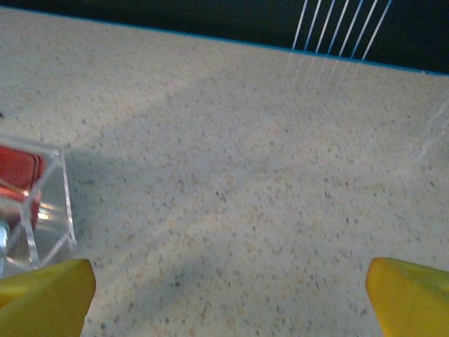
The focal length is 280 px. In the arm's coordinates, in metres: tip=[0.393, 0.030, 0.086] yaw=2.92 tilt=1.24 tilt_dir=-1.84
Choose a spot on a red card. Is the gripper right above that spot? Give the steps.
Red card: pixel (17, 175)
Where the gripper would land: (213, 333)
Error right in the image ≈ -0.105 m
Error up in the image ≈ 0.054 m
Image right, in the arm's axes = (cos(yaw), sin(yaw)) = (cos(2.92), sin(2.92)) = (-0.976, 0.220)
Image up, in the arm's axes = (-sin(yaw), cos(yaw)) = (-0.220, -0.976)
Move = error right × image right + error up × image up = -0.105 × (-0.976, 0.220) + 0.054 × (-0.220, -0.976) = (0.091, -0.076) m
New position = tip + move = (0.393, 0.030) + (0.091, -0.076) = (0.484, -0.046) m
Length of the move = √(0.091² + (-0.076)²) = 0.119 m
Lined up (within 0.02 m)? 0.119 ≥ 0.02, so no
